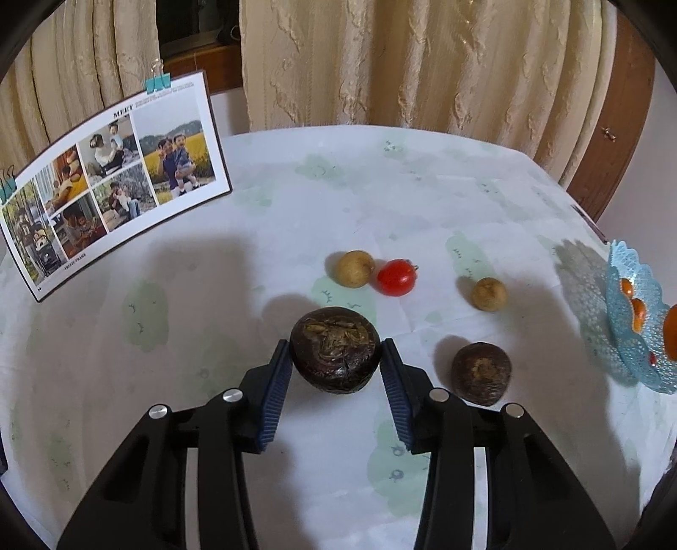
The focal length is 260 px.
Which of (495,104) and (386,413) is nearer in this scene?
(386,413)

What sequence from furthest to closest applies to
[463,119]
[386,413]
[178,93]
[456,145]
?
[463,119]
[456,145]
[178,93]
[386,413]

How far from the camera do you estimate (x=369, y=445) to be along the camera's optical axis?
0.123 metres

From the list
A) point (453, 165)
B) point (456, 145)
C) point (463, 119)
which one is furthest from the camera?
point (463, 119)

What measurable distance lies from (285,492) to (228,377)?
77mm

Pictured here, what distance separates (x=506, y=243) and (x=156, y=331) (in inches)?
12.92

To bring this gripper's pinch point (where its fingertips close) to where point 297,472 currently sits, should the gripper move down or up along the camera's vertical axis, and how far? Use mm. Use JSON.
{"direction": "down", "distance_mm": 69}

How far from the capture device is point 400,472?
4.42 inches

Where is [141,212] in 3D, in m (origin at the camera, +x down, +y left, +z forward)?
(-0.069, 0.199, 0.207)

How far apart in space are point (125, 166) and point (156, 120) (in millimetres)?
54

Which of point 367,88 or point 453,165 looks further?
point 367,88

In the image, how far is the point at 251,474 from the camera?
0.108 m

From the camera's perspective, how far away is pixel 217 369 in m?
0.145

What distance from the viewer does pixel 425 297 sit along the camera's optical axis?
185 millimetres

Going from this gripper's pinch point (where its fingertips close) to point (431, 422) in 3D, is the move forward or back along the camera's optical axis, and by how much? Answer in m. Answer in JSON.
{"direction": "back", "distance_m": 0.064}

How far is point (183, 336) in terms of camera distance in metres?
0.155

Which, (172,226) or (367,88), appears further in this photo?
(367,88)

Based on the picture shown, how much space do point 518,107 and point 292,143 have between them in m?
0.709

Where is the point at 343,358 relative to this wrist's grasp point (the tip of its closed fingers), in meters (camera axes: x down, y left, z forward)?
(-0.002, -0.004, -0.026)

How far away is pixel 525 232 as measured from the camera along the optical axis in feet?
0.808

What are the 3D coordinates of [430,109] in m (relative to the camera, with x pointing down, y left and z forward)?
(-0.439, -0.244, 0.538)

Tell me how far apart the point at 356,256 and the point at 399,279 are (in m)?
0.034

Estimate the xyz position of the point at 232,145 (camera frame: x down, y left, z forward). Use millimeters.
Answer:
(-176, 135, 291)

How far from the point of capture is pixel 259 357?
0.152 meters

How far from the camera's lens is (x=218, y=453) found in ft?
0.168

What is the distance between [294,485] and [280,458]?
1.7cm

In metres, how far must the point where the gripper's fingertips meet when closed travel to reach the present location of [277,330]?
0.051
